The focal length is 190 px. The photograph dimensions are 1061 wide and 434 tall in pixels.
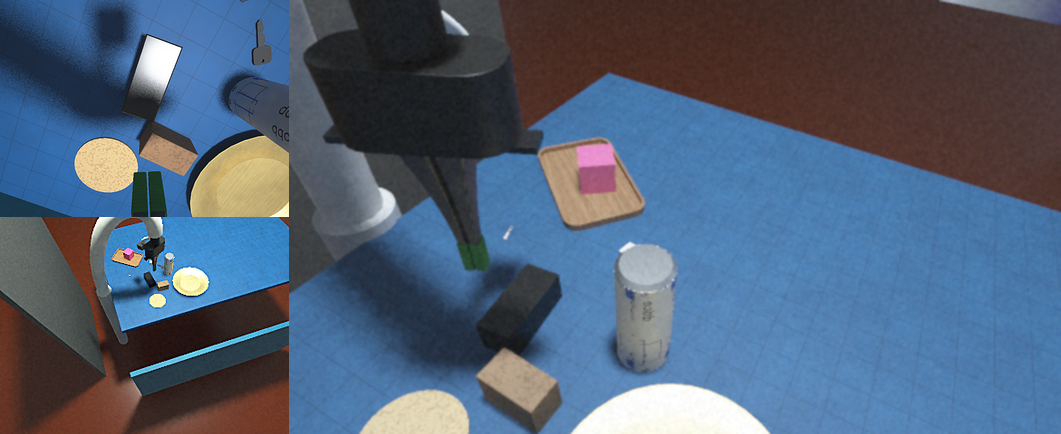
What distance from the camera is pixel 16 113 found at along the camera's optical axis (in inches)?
9.85

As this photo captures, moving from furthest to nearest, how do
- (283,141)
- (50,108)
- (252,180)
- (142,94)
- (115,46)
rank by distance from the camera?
(252,180) → (50,108) → (115,46) → (142,94) → (283,141)

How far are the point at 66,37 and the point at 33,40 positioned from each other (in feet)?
0.133

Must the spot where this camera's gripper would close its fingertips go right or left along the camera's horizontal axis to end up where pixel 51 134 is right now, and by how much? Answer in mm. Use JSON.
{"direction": "left", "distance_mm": 132}

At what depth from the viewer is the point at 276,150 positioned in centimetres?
25.6

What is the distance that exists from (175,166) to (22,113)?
212mm

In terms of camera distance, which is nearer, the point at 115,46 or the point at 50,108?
the point at 115,46

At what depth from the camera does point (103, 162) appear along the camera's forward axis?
0.269 metres

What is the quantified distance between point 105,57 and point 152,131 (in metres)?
0.106

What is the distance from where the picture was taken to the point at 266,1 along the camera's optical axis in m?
0.210

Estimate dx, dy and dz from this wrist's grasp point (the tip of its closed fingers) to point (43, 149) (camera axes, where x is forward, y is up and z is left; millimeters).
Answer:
(150, -14, 146)

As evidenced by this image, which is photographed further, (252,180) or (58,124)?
(252,180)

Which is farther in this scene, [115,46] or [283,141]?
[115,46]

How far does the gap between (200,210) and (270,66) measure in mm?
224

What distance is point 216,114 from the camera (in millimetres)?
251

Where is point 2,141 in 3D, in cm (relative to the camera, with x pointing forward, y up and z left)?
(26.3, -4.7, 20.0)

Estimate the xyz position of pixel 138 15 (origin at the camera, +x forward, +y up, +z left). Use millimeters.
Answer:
(214, 107, 6)

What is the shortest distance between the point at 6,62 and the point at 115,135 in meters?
0.163

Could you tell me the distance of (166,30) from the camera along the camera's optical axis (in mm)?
219

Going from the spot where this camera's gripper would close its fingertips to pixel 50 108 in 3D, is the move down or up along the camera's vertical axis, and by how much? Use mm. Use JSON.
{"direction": "up", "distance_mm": 45}

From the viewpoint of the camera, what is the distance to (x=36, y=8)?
0.695ft

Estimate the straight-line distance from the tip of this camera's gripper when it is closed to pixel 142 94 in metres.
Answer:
0.104

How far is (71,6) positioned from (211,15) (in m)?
0.159

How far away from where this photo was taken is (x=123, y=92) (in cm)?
24.2

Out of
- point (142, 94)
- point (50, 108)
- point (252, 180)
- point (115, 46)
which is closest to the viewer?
point (142, 94)

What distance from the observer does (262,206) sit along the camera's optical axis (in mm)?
294

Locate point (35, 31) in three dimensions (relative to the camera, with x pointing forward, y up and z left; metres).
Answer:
(0.219, 0.090, 0.129)
